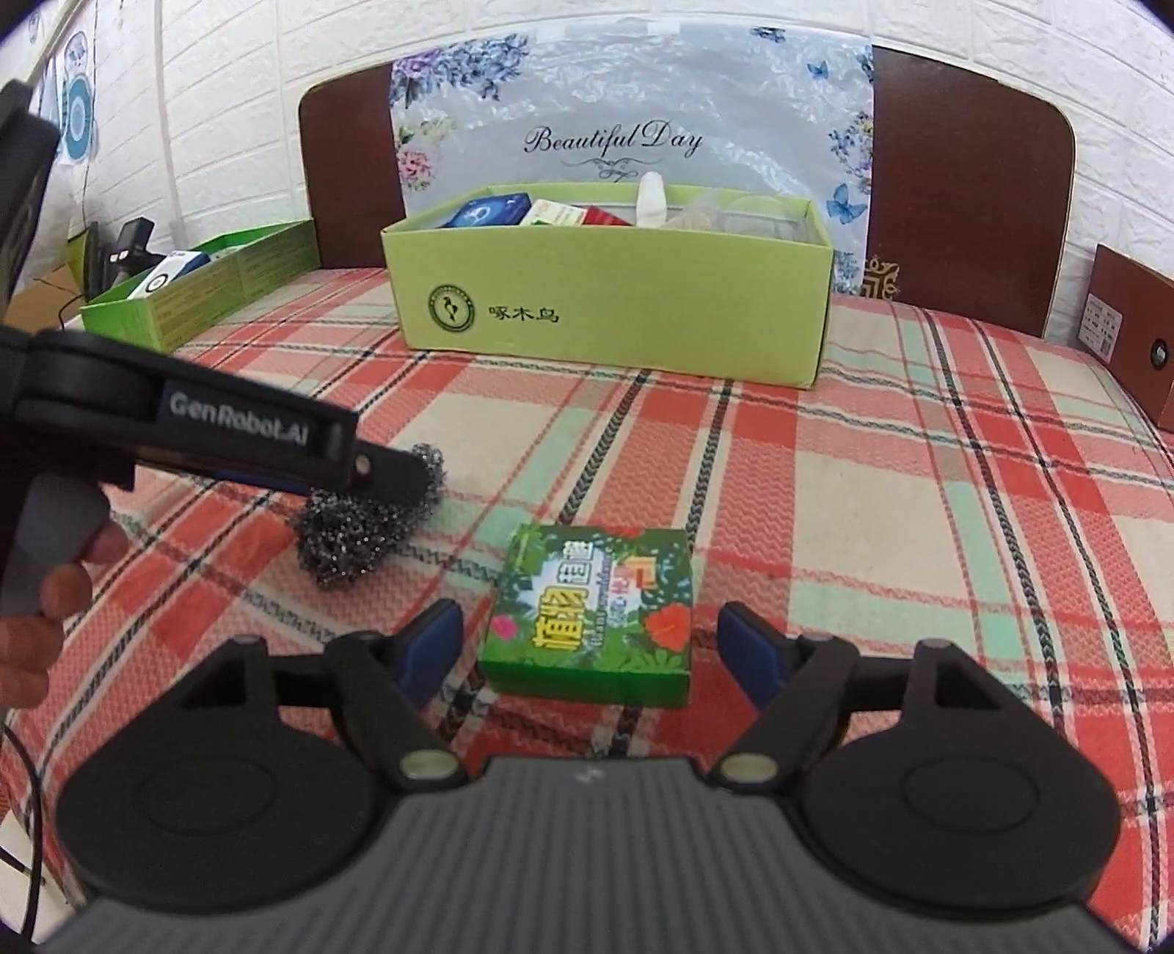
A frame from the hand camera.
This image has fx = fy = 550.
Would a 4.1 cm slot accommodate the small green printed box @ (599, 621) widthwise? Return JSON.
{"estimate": false}

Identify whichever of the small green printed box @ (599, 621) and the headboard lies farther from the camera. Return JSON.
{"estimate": "headboard"}

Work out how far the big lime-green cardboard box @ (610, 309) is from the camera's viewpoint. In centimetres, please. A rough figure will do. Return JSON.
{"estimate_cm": 30}

